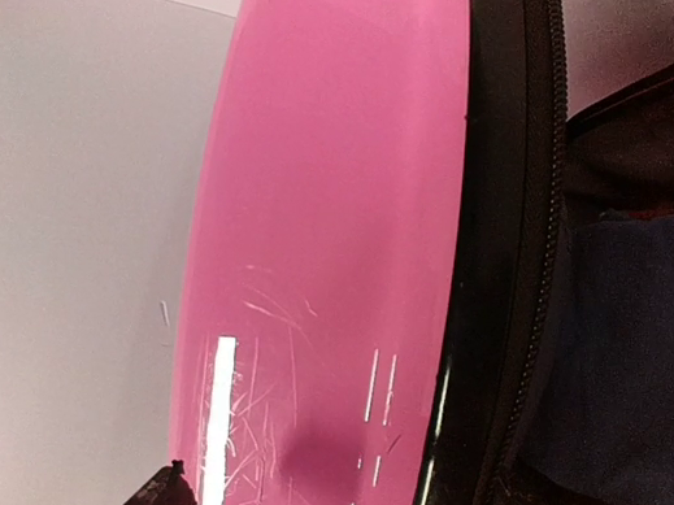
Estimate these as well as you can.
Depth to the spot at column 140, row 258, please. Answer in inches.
roughly 18.1 in

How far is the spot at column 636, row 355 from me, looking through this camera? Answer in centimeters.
roughly 26.7 cm

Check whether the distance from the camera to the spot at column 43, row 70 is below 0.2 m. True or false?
false

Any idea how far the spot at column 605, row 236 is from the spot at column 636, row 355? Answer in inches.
roughly 4.0 in

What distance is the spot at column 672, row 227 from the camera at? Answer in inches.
roughly 10.4 in

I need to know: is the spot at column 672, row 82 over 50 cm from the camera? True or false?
false

